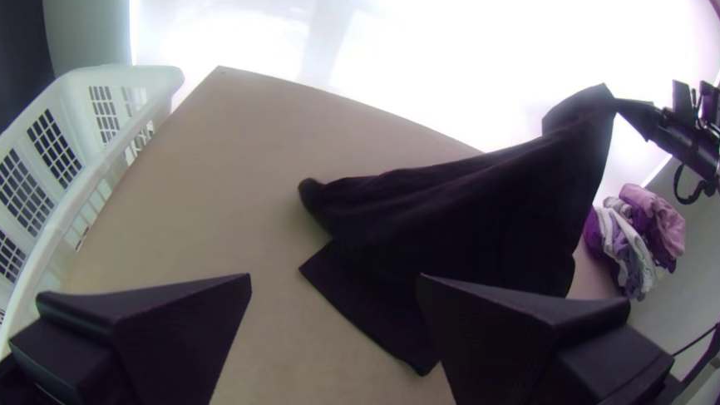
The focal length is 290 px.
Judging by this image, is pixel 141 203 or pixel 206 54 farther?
pixel 206 54

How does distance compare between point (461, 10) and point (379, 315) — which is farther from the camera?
point (461, 10)

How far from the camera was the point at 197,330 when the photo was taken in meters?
0.063

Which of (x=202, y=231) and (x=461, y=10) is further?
(x=461, y=10)

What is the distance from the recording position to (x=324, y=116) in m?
0.473

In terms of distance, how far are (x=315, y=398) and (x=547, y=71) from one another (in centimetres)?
85.1

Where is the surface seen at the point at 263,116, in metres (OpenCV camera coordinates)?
(-0.150, -0.137, 0.422)

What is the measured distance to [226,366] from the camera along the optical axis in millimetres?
205

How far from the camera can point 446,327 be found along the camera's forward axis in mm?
87

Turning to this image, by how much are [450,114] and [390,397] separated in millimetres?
703

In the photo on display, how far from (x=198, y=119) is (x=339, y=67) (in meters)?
0.418

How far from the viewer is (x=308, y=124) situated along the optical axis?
44.3cm

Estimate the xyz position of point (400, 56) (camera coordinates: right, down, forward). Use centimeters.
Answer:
(10.5, -35.8, 63.6)

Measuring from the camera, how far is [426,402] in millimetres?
244

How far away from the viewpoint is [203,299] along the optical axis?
6.7 centimetres

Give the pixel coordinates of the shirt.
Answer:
(485, 221)

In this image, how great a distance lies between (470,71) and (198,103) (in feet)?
2.057

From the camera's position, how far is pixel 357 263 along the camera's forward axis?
1.001 ft
